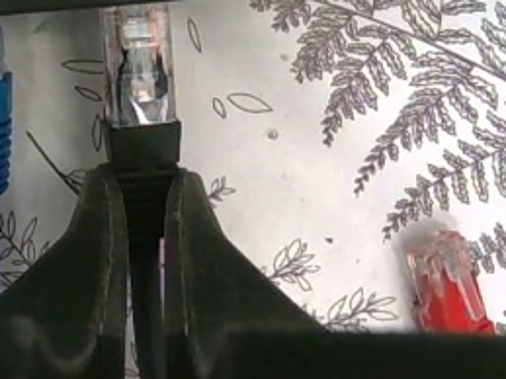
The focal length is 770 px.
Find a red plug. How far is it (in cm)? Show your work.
Location: (446, 290)
Edges: (416, 299), (473, 279)
Size in pixels = sqrt((473 - 416)**2 + (299 - 279)**2) = 60 px
Actual size ~ 1.3 cm
Depth = focal length * actual size / size in pixels = 770 * 1.3 / 60 = 16.7 cm
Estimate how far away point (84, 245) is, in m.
0.103
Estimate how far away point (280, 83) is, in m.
0.156
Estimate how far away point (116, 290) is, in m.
0.092
